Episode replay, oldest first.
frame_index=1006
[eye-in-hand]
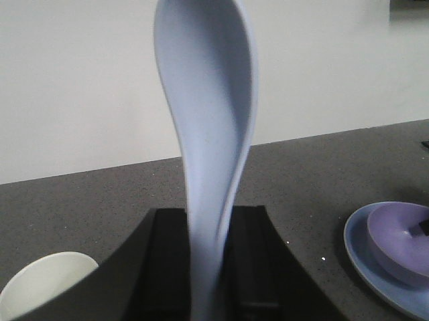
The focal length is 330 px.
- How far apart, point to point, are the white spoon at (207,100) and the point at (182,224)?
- About 1.6 inches.
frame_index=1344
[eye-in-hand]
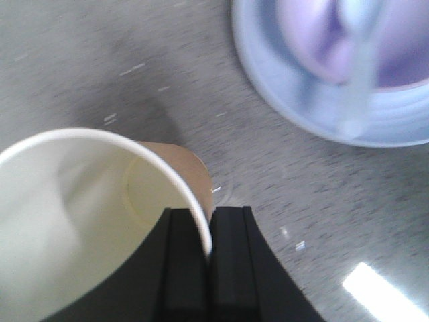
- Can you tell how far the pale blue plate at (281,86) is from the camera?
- About 10.4 inches.
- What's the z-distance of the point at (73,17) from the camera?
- About 13.1 inches.
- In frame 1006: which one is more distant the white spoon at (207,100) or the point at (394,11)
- The point at (394,11).
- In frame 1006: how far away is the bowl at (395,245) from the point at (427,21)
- About 21.6 inches.
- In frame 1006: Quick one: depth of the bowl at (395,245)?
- About 19.4 inches.
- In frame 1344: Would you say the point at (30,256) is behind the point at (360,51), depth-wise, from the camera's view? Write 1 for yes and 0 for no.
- 0
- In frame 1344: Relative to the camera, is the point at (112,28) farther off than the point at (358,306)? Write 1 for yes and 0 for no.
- 1
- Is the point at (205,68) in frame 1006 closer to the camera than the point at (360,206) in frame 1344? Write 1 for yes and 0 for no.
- 1
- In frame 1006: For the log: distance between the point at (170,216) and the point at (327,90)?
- About 28.9 inches.
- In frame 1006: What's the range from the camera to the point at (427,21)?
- About 29.6 inches.
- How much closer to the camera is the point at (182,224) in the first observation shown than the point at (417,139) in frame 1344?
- 5.0 inches.
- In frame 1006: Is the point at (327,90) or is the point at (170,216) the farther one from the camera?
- The point at (327,90).
